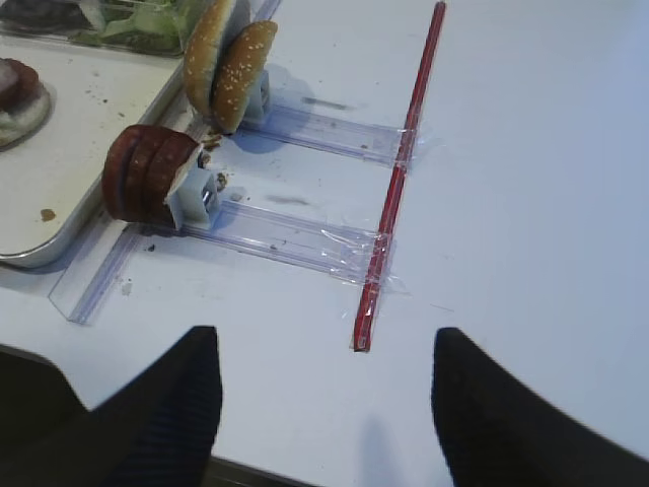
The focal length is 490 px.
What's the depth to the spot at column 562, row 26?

The depth is 20.0 in.

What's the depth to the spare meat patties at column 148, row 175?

The depth is 11.7 in.

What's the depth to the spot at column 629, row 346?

The depth is 12.1 in.

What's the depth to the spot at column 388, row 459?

The depth is 10.4 in.

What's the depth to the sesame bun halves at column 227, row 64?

The depth is 13.0 in.

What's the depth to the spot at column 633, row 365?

The depth is 11.8 in.

